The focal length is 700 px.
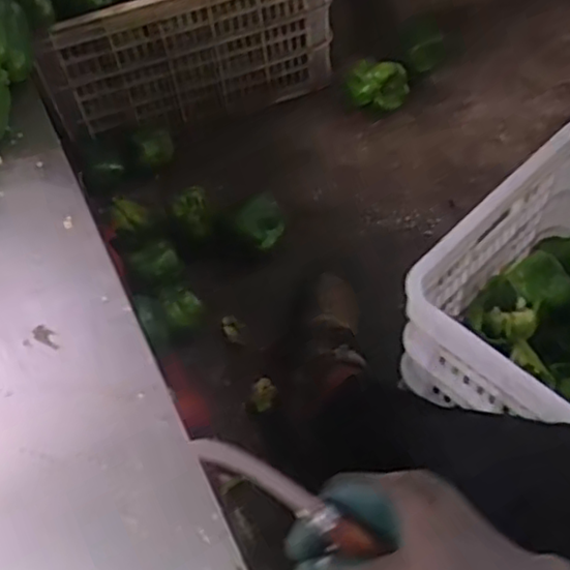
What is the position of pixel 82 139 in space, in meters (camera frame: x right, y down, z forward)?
(-0.353, -0.254, 1.210)

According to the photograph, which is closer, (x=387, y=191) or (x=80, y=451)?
(x=80, y=451)

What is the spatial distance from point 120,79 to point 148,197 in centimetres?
20.8

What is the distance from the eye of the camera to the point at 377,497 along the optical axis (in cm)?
41.9

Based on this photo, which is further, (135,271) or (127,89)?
(127,89)

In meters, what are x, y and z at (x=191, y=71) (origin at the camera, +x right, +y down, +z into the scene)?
(-0.164, -0.376, 1.226)

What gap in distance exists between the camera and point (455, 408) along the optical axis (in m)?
0.842

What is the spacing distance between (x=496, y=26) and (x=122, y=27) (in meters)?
0.858

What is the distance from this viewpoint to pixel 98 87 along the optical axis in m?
1.161

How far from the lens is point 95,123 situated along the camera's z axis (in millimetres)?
1209

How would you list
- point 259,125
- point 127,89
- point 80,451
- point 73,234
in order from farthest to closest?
point 259,125 → point 127,89 → point 73,234 → point 80,451

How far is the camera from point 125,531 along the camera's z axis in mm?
512

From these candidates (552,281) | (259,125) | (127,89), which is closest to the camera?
(552,281)

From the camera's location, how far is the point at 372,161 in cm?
126.6

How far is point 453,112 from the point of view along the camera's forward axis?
137.7cm

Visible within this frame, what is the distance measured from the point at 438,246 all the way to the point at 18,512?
48.1 centimetres

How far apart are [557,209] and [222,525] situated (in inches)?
27.57

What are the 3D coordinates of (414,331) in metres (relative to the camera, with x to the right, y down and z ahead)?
(0.146, 0.052, 0.801)

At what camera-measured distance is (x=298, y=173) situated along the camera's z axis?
122.2cm

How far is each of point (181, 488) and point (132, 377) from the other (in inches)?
4.27

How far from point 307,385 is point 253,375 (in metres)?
0.129

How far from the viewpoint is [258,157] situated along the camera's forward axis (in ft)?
4.587

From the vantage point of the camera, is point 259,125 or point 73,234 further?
point 259,125
